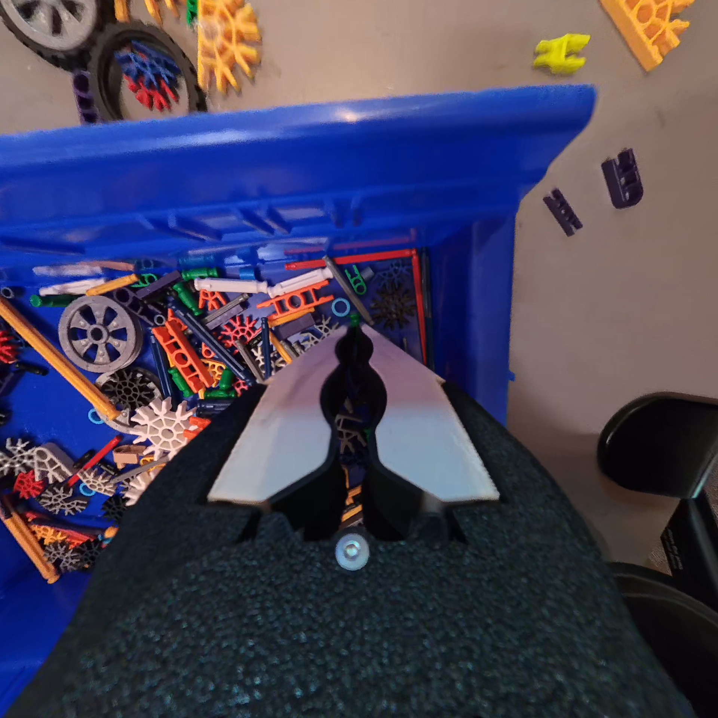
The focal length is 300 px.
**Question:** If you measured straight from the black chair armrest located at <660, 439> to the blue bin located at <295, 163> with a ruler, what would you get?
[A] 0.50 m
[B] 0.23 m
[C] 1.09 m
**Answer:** B

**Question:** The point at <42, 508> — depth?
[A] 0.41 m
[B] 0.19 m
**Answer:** B

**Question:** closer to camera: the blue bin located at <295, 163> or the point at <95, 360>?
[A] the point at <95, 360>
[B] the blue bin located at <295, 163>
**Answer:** B

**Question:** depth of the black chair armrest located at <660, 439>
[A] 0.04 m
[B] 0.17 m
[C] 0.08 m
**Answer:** B

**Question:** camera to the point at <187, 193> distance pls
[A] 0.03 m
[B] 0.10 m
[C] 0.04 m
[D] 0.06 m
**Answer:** D

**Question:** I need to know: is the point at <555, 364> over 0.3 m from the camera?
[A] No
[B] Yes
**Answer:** A

